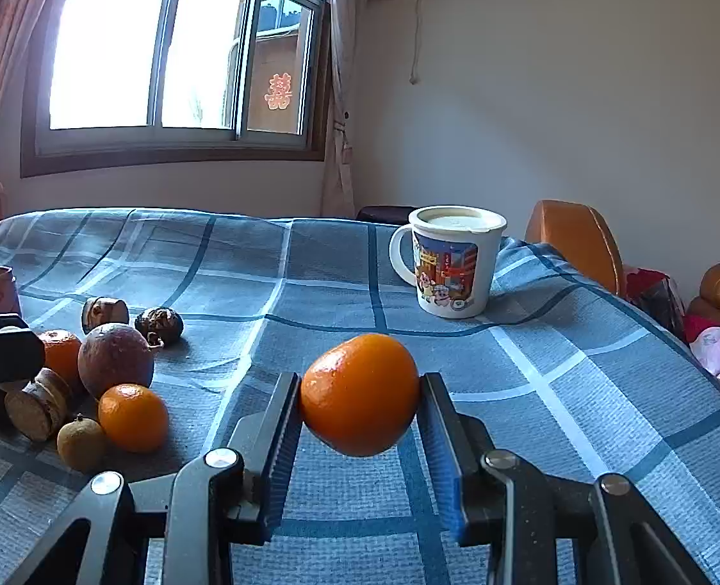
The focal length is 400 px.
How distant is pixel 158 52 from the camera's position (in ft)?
4.17

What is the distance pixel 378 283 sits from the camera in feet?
1.46

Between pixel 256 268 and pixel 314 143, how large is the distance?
2103 mm

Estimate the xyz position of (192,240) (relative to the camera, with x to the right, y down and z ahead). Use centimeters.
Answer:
(-20.9, -6.4, 45.6)

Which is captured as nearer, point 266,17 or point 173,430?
point 173,430

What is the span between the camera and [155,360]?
0.26 metres

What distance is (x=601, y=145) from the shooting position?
1891mm

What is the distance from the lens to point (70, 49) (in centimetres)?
93.2

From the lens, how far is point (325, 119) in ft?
7.59

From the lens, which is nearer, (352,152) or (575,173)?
(575,173)

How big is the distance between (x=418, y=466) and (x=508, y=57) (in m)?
2.53

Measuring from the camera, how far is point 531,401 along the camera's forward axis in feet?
0.79

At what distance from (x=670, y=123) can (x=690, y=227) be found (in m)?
0.64

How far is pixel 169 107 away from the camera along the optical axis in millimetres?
1459

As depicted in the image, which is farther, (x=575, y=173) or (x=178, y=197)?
(x=575, y=173)

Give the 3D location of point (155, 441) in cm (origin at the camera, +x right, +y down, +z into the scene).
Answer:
(-10.2, 7.5, 16.8)

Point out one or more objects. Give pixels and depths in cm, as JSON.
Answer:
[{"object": "lidded picture mug", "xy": [452, 263], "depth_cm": 35.9}, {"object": "blue checked tablecloth", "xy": [577, 417], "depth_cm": 20.9}]

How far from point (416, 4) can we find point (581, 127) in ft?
4.50
